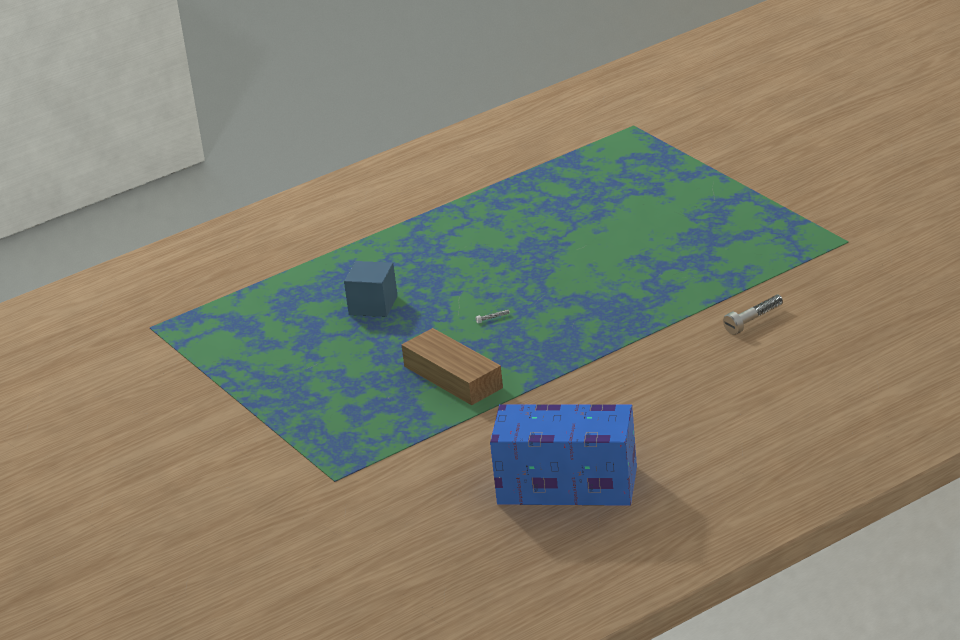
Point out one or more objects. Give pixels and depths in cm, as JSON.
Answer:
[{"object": "cube", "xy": [370, 288], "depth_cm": 261.7}, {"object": "block", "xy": [452, 366], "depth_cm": 248.9}]

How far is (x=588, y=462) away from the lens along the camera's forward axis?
2289 mm

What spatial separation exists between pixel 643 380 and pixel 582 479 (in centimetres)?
21.6

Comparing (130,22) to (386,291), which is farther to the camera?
(130,22)

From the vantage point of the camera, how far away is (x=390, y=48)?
5311 mm

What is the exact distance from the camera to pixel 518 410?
233.2 centimetres

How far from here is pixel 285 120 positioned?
16.631 feet

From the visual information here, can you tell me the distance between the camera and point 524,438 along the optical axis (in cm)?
229.2

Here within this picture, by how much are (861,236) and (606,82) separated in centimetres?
49.3

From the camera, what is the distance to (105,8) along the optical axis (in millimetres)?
4683

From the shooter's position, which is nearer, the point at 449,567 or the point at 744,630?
the point at 449,567

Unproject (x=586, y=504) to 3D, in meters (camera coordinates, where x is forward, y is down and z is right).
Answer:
(2.315, 0.171, 0.099)

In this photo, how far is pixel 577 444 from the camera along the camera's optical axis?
2.280m

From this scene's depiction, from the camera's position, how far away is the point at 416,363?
99.40 inches

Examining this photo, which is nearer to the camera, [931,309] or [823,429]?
[823,429]

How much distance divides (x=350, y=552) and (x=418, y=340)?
0.318 metres

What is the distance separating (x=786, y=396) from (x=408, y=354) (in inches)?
15.15

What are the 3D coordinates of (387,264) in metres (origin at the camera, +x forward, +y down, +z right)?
(2.642, -0.059, -0.098)
